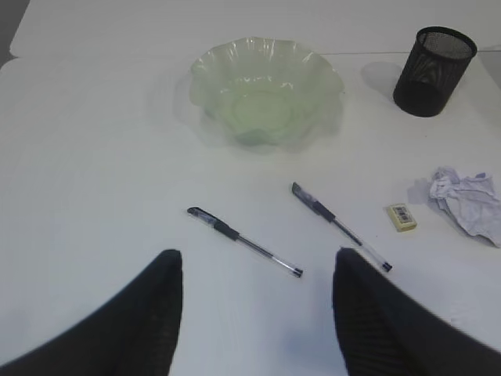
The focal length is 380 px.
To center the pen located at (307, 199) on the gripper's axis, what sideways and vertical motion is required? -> 65 millimetres right and 126 millimetres down
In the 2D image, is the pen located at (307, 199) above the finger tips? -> yes
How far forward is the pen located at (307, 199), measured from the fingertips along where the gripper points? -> 332 millimetres
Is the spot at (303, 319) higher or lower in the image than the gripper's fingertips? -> lower
